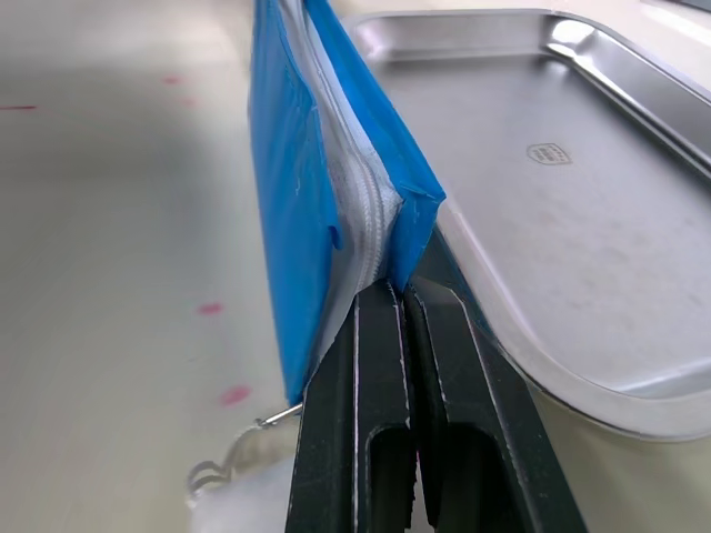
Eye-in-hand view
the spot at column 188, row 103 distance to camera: 24.2 cm
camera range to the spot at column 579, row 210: 20.3 cm
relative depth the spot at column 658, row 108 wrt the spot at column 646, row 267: 8.8 cm
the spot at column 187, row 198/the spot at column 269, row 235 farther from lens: The spot at column 187, row 198
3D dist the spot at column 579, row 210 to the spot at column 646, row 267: 3.8 cm
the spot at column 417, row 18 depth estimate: 29.6 cm
